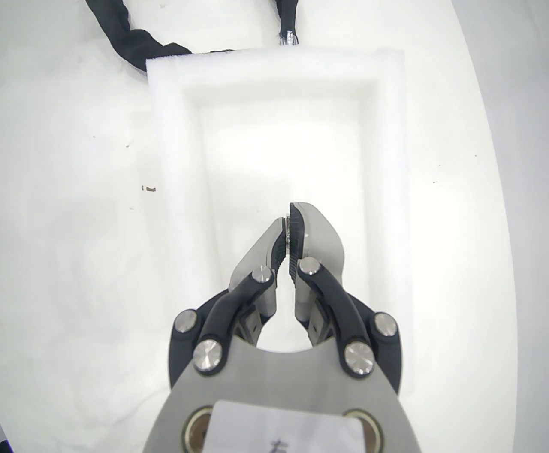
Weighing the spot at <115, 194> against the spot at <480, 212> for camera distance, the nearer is the spot at <115, 194>.
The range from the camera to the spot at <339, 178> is 19.5 cm.
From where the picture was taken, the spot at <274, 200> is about 18.6 cm away.
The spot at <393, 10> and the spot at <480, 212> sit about 23.9 cm from each other.
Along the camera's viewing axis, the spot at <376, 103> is 20.2 cm out.
